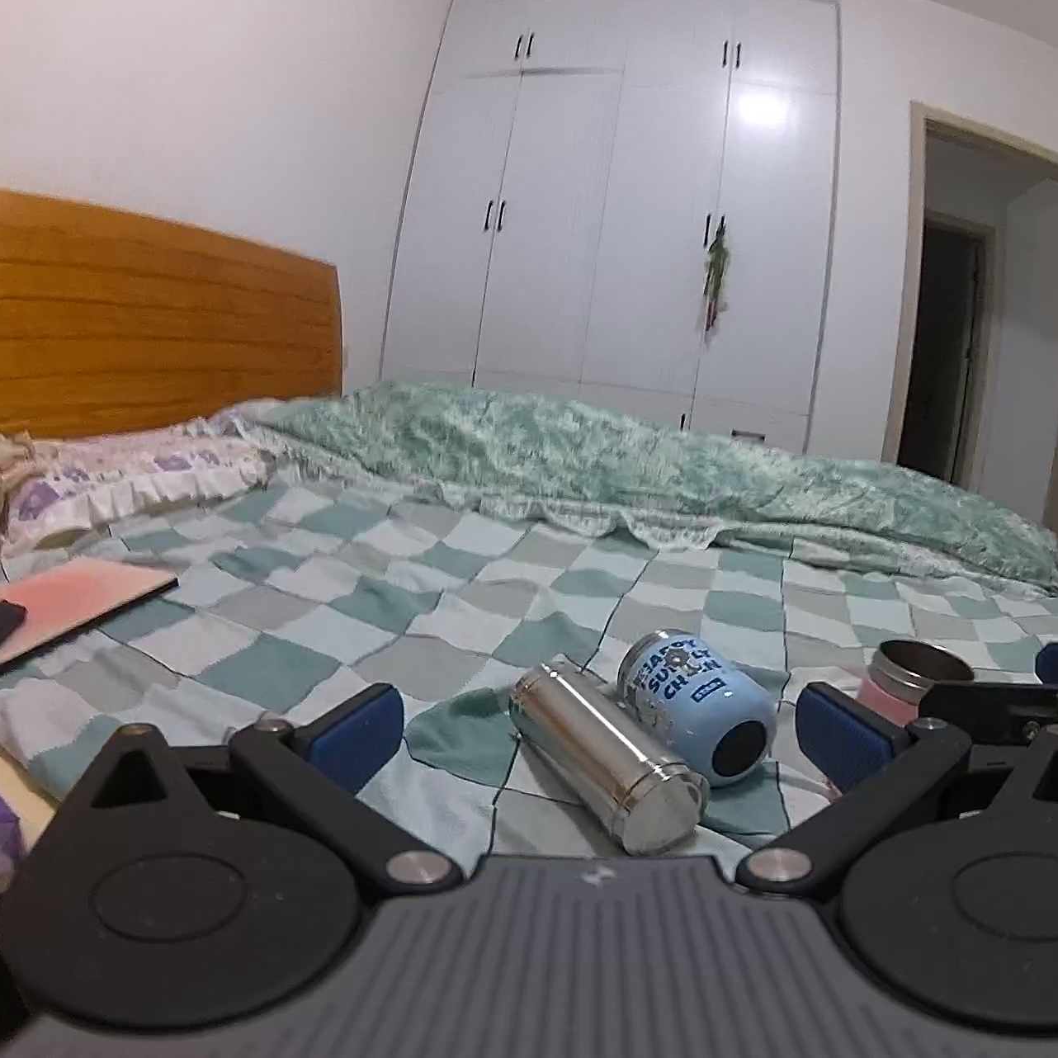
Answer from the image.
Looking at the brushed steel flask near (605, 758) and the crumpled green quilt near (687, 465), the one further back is the crumpled green quilt.
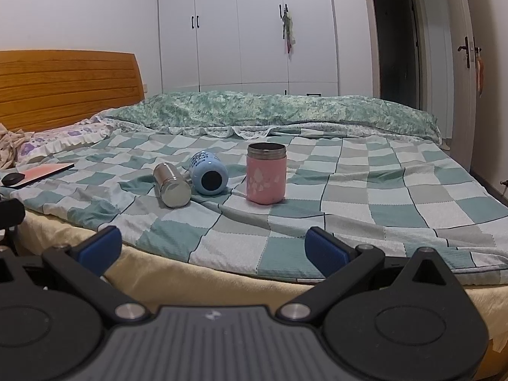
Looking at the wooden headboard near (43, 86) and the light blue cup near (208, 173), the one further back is the wooden headboard.
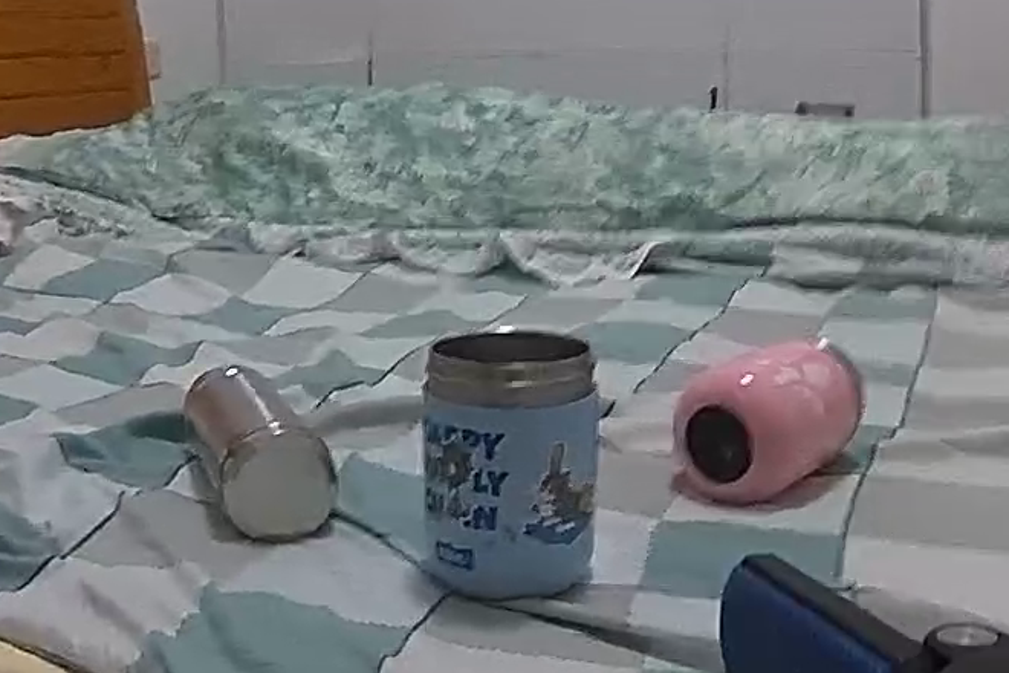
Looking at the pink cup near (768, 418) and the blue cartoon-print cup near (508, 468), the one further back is the pink cup.
